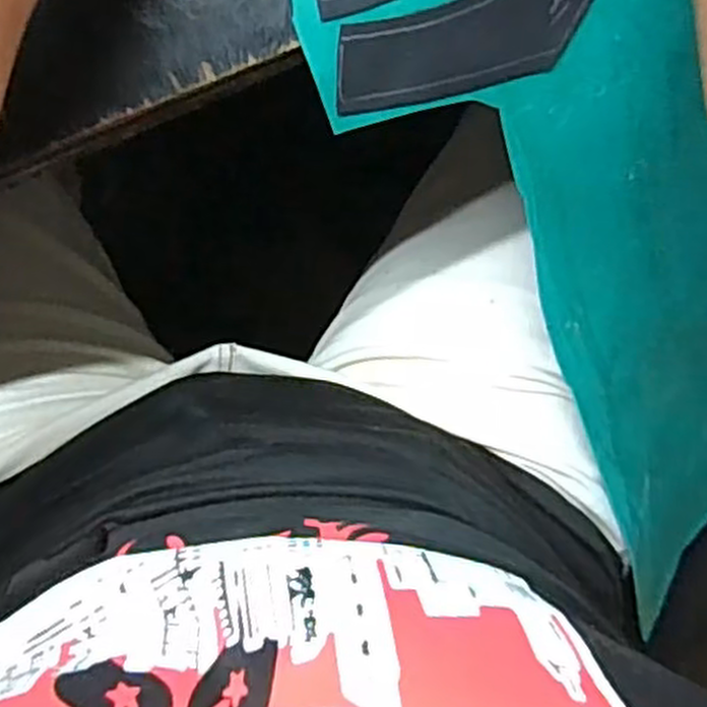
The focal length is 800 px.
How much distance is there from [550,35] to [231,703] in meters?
0.260

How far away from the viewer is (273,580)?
251mm

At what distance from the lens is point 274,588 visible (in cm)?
24.9

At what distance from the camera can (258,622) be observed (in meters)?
0.244

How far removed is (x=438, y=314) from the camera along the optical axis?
0.461 m

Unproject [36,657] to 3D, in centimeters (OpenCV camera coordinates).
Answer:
(-9.6, 8.7, 26.5)

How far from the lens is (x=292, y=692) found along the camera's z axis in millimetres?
229

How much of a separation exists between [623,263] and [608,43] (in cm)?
12.4

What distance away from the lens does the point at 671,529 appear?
53.3 cm

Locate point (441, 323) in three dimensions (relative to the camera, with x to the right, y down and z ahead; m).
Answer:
(0.050, -0.021, 0.460)

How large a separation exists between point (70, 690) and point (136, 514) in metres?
0.108

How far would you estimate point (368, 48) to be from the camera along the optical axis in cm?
29.3

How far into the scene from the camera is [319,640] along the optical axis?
0.234 m

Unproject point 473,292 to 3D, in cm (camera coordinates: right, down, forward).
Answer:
(6.9, -3.9, 46.2)

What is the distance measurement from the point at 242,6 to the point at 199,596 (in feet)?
0.659

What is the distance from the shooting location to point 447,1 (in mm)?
291
